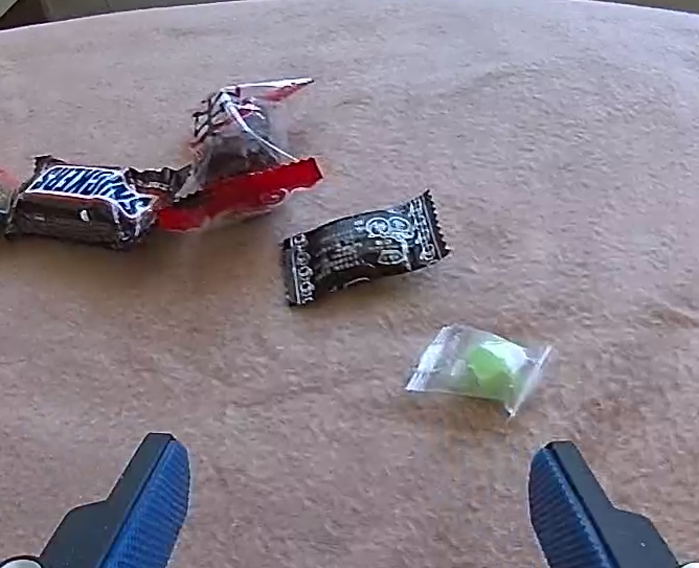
Query: How far is the spot at (433, 201) from me, looking through this camera?
(A) 6.2 in
(B) 8.6 in
Result: B
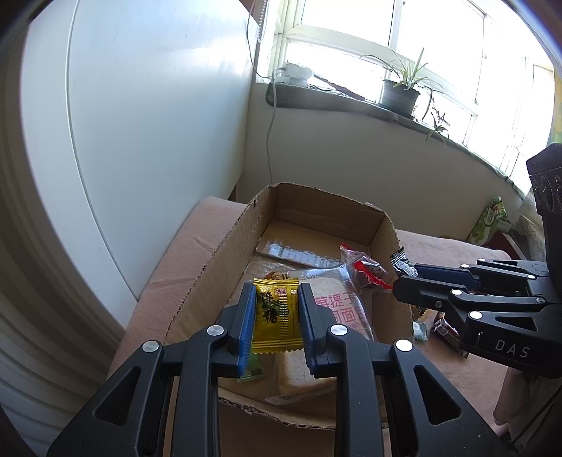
Query: How far is the spot at (209, 310) from me, looking through this camera?
(A) 6.8 in
(B) 55.9 in
(C) 13.7 in
(D) 27.7 in
Result: A
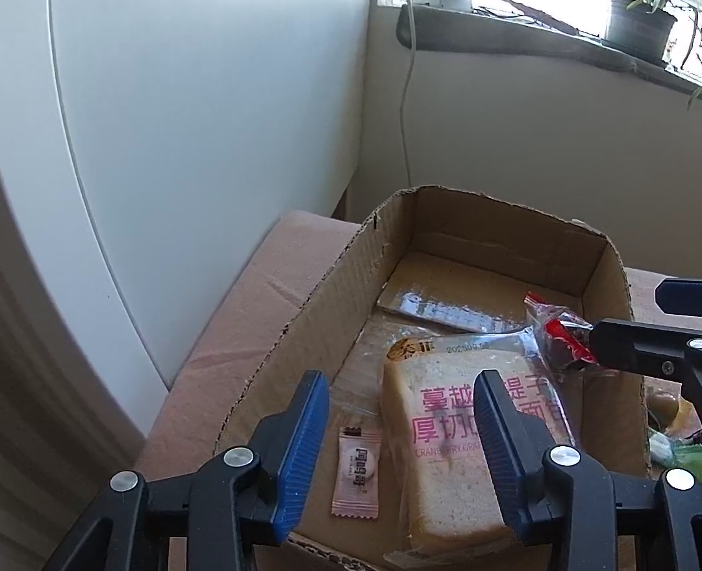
Query: How far is the spot at (350, 322) from me, looking through this camera?
(A) 9.7 in
(B) 46.0 in
(C) 21.1 in
(D) 100.0 in
Result: A
